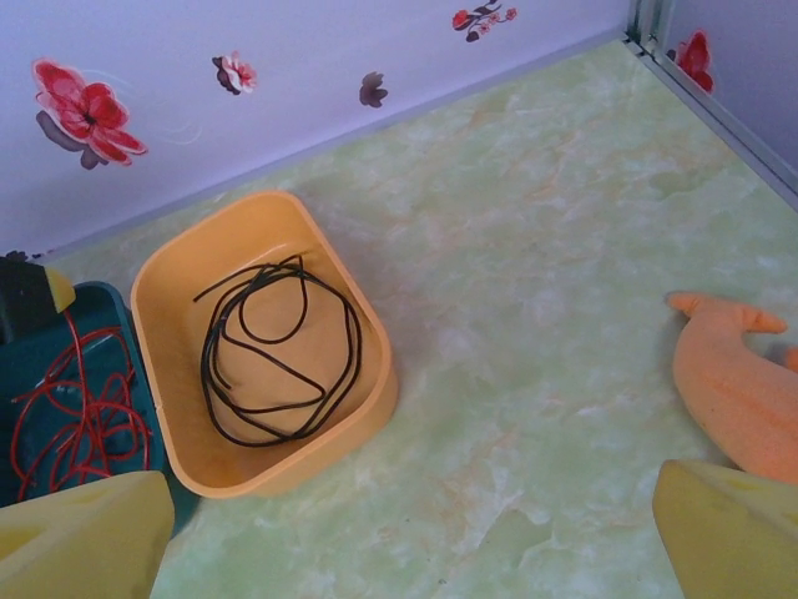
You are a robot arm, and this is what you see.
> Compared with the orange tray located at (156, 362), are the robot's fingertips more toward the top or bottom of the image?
bottom
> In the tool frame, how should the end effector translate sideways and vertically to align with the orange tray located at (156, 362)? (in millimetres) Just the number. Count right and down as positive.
-188, 124
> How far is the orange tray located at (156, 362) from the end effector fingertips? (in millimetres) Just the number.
332
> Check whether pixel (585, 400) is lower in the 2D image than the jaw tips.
no
